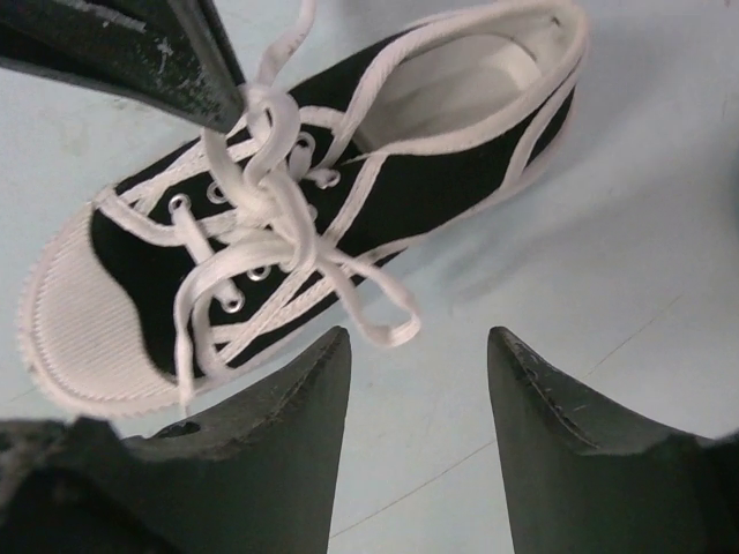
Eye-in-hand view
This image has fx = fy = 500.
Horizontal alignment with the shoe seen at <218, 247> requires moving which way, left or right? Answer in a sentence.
The side of the gripper that the shoe seen at <218, 247> is on is the left.
